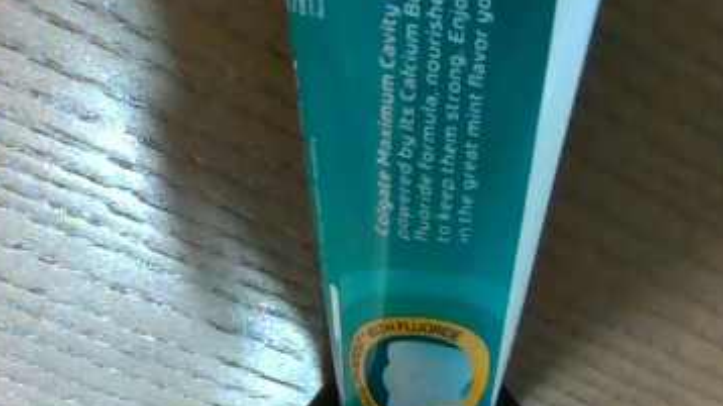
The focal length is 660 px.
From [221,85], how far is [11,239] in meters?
0.035

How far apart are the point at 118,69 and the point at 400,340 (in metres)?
0.041

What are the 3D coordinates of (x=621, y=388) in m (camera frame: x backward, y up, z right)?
(-0.095, -0.027, 0.038)

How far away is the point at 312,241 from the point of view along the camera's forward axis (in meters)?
0.082

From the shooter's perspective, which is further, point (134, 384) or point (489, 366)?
point (134, 384)

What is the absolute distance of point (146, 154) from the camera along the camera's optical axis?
0.076 m

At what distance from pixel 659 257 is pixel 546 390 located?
2.7 cm

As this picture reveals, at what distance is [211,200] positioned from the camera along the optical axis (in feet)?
0.261

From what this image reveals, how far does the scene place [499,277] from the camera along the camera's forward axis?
0.060 metres

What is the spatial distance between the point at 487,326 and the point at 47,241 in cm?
5.5

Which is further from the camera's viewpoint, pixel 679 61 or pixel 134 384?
pixel 134 384

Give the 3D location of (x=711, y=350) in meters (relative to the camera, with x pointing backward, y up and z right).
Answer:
(-0.091, -0.021, 0.050)

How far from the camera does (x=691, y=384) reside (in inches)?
3.73

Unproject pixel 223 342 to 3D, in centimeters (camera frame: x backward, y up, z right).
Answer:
(-9.1, -1.9, -1.9)

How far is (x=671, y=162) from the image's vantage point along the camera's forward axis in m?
0.076

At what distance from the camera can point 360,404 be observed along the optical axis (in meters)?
0.070

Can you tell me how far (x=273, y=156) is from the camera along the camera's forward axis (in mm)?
76

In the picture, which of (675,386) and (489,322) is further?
(675,386)

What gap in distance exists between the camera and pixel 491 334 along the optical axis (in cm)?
6.3

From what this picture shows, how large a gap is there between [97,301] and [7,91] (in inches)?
1.16

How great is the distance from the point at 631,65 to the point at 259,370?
0.063m
